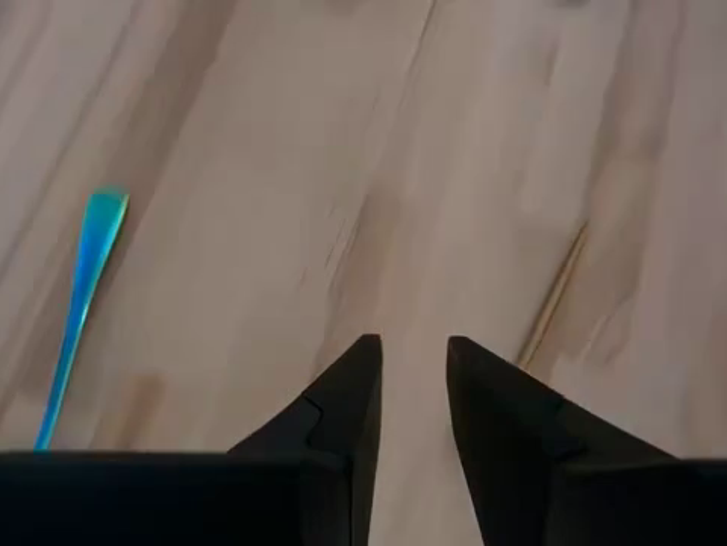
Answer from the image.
**Question:** Find the distance between the blue spoon at (x=78, y=311) and the point at (x=632, y=194). [meters] Digits only.
**Answer:** 0.345

**Question:** Distance of the point at (x=530, y=395) from the lens in meters? Digits only.
**Answer:** 0.075

**Question:** Can you tell how far the blue spoon at (x=78, y=311) is from the camera in meters? Digits only.
**Answer:** 0.245

**Question:** Checking: how far is the point at (x=499, y=395) from my camera right now in meters? Digits only.
**Answer:** 0.075

